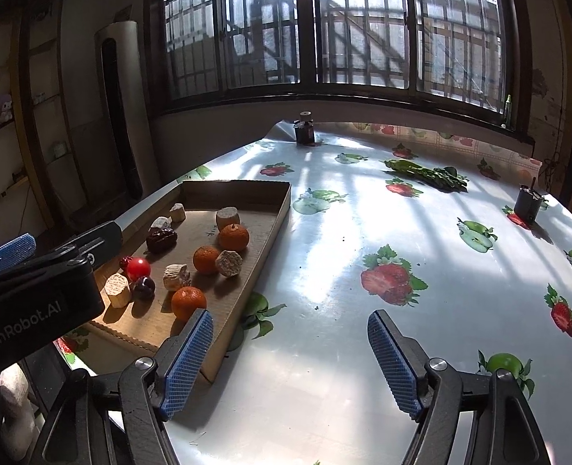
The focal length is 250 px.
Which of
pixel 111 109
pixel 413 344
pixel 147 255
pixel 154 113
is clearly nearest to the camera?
pixel 413 344

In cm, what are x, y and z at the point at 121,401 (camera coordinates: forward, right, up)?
(5.1, -5.0, -5.0)

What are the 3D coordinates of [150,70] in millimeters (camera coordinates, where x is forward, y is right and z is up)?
(1520, -1103, 1330)

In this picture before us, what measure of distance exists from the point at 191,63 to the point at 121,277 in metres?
2.01

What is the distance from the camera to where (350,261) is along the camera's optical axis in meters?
0.28

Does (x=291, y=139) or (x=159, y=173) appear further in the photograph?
(x=159, y=173)

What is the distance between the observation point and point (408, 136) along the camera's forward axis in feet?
2.08

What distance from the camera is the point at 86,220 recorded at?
1.14 meters

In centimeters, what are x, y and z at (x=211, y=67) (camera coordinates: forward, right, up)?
(152.9, -55.4, 123.9)

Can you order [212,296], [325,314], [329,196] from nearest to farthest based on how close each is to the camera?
[325,314] < [212,296] < [329,196]

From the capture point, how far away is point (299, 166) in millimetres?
538

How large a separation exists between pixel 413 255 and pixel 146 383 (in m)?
0.29

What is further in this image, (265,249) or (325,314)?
(265,249)

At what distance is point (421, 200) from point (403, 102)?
99.8 centimetres

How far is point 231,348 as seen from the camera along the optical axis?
7.52 inches

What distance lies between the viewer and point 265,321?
213 millimetres

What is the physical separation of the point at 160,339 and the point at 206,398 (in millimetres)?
73

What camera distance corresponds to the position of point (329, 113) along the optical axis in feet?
4.13

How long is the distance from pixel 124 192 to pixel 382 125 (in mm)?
1463

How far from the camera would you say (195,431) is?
12.8cm

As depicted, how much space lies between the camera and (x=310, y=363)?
176mm

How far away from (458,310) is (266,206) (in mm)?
299

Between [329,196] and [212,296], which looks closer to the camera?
[212,296]
